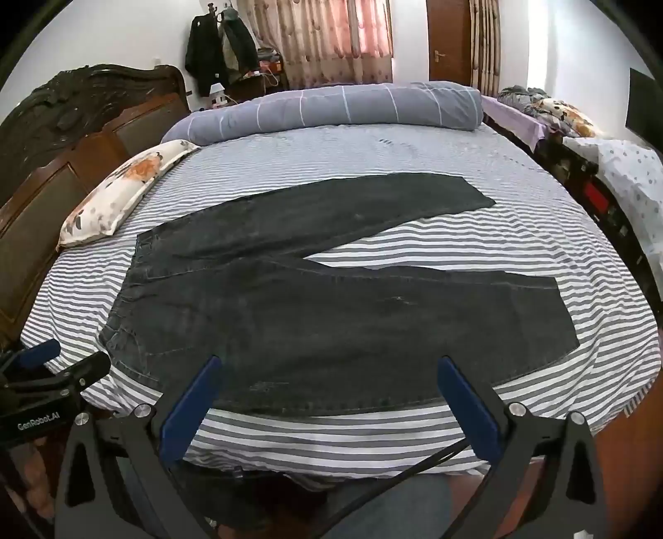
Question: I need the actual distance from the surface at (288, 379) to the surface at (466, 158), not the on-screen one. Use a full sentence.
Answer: The distance of the surface at (288, 379) from the surface at (466, 158) is about 80.8 centimeters.

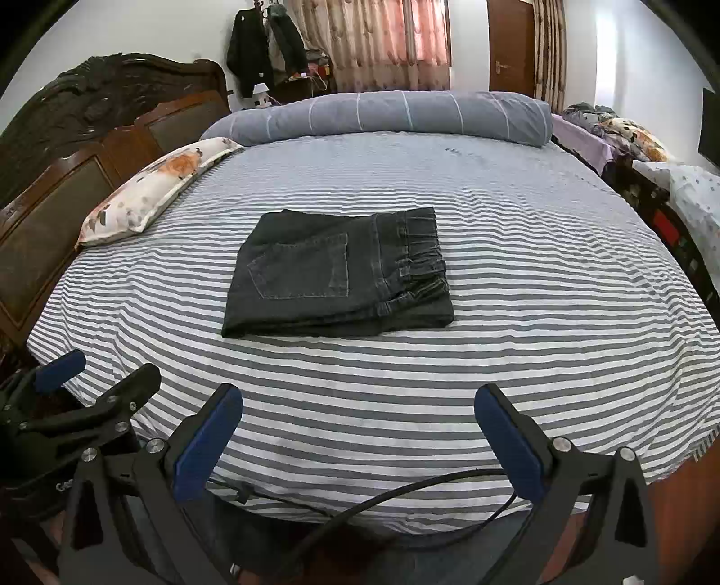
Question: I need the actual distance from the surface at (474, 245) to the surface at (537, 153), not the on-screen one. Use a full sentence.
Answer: The distance of the surface at (474, 245) from the surface at (537, 153) is about 80.8 centimeters.

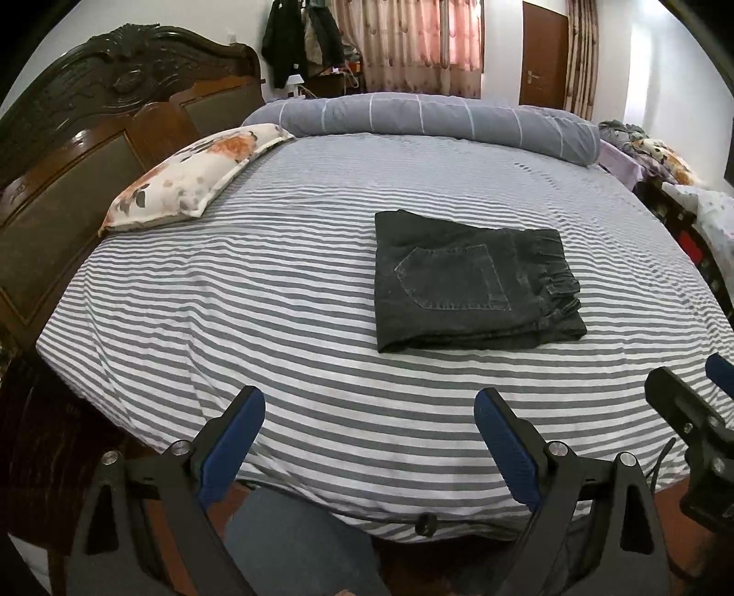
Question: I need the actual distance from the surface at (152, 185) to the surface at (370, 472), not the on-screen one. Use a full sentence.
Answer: The distance of the surface at (152, 185) from the surface at (370, 472) is about 74.8 centimeters.

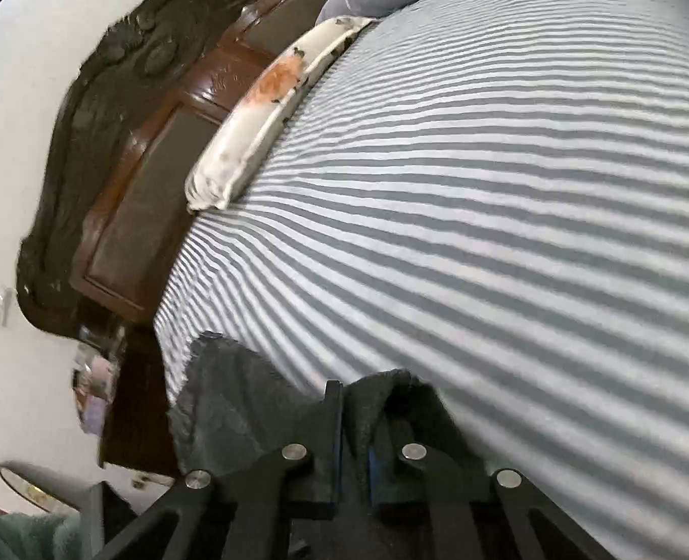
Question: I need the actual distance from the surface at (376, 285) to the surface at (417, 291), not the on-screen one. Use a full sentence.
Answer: The distance of the surface at (376, 285) from the surface at (417, 291) is about 3.6 centimeters.

